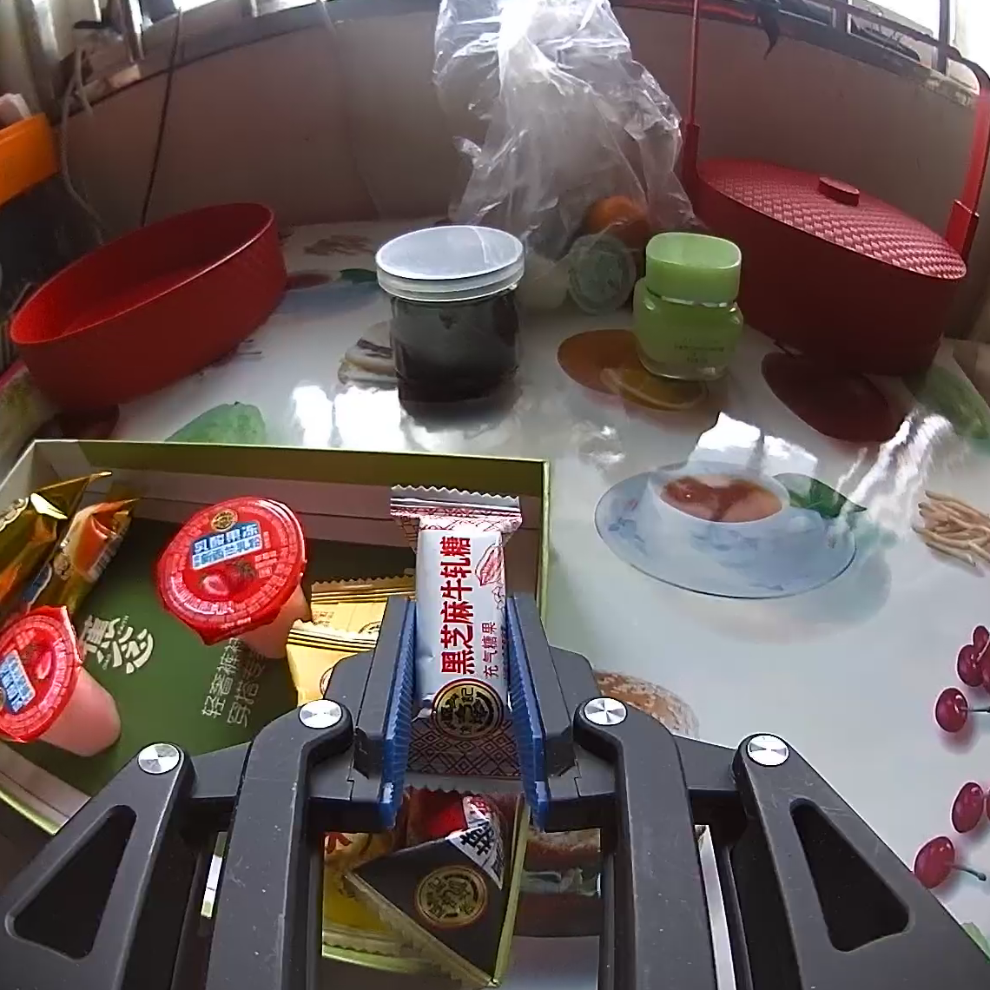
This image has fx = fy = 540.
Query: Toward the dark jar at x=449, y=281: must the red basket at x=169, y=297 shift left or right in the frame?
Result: right
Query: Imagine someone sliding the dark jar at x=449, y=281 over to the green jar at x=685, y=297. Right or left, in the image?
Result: right
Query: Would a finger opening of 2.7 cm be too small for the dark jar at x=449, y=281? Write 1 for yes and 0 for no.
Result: 1
